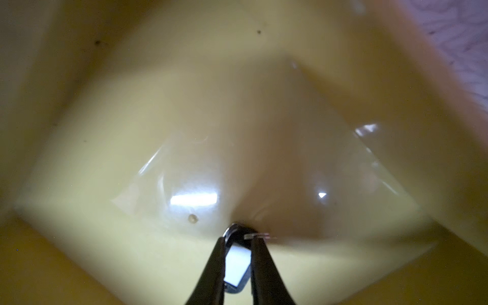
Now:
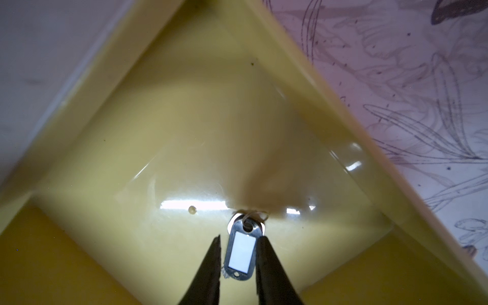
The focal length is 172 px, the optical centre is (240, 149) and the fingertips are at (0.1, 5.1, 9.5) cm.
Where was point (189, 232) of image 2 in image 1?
[191, 243]
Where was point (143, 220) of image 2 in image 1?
[139, 230]
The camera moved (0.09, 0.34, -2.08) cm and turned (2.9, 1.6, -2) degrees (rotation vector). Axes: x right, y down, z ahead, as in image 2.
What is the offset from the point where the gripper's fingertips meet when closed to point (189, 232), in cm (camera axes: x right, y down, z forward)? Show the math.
In image 1: (191, 243)
Lens distortion: small
Without the rotation = (191, 243) rotated by (-2.9, -1.6, 2) degrees = (181, 254)
Disparity in y = 254 - 232 = 22 px
Pixels from centre = 254 - 149 = 105 px
Depth = (focal length * move down - pixels from centre * move ahead) / disparity = (172 * 0.34 - 105 * (-2.08)) / 22 = (58.48 - (-218.4)) / 22 = 276.88 / 22 = 12.6 cm
Right of the camera ~ -3.7 cm
Down from the camera ~ 5.6 cm
From the fingertips = (right, down, depth) - fingertips = (-3.7, 5.6, 12.6) - (0.1, 5.1, 9.5) = (-3.8, 0.5, 3.1) cm
Would closing now pinch that exact spot? no
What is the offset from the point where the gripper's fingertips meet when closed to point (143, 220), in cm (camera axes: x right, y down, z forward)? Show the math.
In image 1: (139, 230)
Lens distortion: small
Without the rotation = (139, 230) rotated by (-2.9, -1.6, 2) degrees = (127, 239)
Disparity in y = 239 - 220 = 19 px
Pixels from centre = 239 - 149 = 90 px
Depth = (focal length * move down - pixels from centre * move ahead) / disparity = (172 * 0.34 - 90 * (-2.08)) / 19 = (58.48 - (-187.2)) / 19 = 245.68 / 19 = 12.9 cm
Right of the camera ~ -7.3 cm
Down from the camera ~ 5.0 cm
From the fingertips = (right, down, depth) - fingertips = (-7.3, 5.0, 12.9) - (0.1, 5.1, 9.5) = (-7.4, -0.1, 3.4) cm
Would closing now pinch that exact spot? no
